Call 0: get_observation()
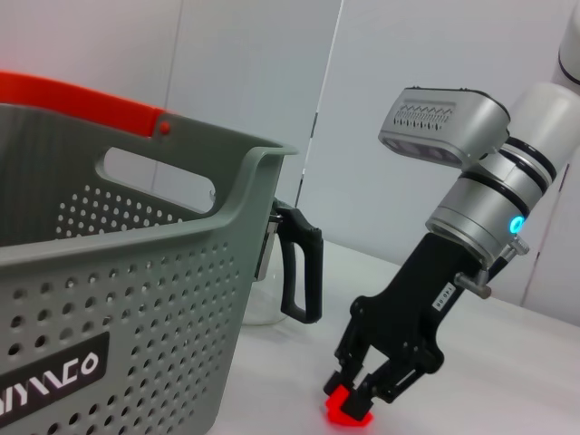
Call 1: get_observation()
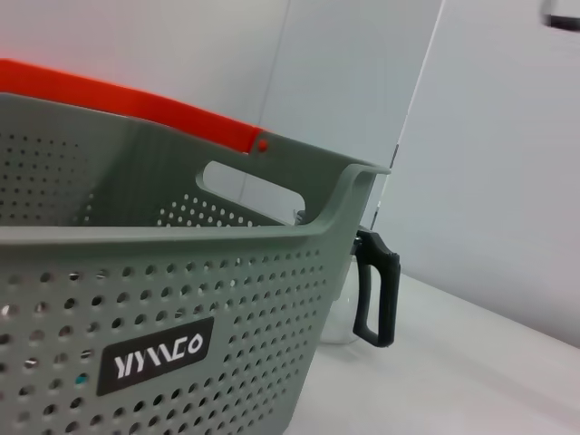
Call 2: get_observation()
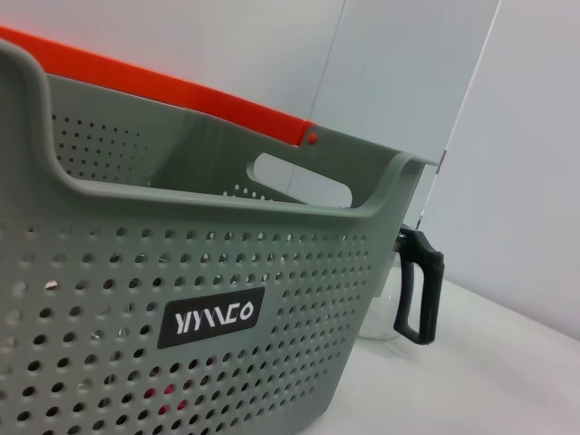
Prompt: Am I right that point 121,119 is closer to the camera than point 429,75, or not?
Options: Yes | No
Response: Yes

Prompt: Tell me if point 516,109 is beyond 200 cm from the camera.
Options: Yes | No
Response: No

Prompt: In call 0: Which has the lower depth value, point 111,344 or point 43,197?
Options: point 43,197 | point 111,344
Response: point 111,344

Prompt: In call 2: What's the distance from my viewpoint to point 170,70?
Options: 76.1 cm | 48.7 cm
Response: 48.7 cm

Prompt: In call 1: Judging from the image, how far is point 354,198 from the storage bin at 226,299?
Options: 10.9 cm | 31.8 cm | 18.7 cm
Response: 10.9 cm

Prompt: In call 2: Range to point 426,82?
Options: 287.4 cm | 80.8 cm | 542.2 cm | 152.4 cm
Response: 80.8 cm

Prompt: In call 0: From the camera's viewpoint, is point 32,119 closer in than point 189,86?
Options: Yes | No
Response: Yes

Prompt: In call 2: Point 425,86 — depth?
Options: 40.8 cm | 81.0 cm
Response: 81.0 cm

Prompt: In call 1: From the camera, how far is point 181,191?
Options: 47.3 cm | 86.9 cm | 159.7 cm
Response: 47.3 cm

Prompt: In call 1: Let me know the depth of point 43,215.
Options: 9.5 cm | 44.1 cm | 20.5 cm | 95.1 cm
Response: 44.1 cm

